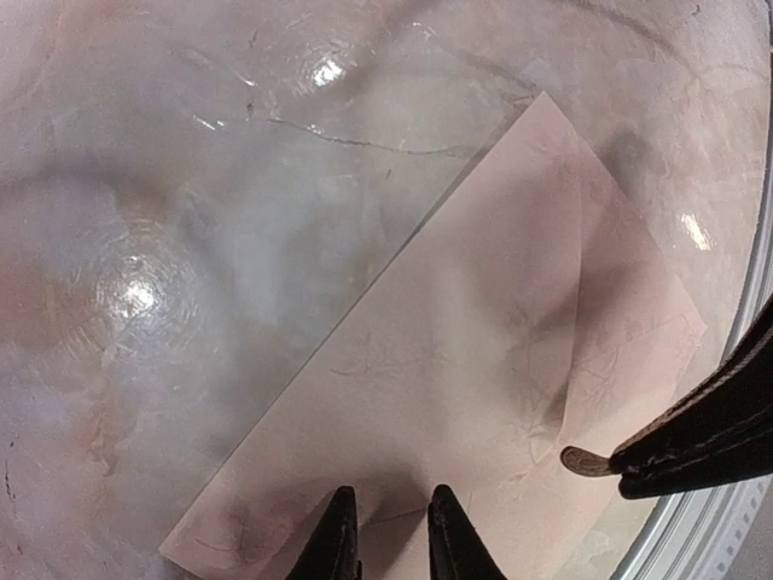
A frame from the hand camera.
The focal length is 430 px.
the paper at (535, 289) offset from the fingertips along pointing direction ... 1.6 inches.
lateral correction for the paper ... Right by 1.6 inches.
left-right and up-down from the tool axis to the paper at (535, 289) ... Right by 1.6 inches / up by 1.5 inches.
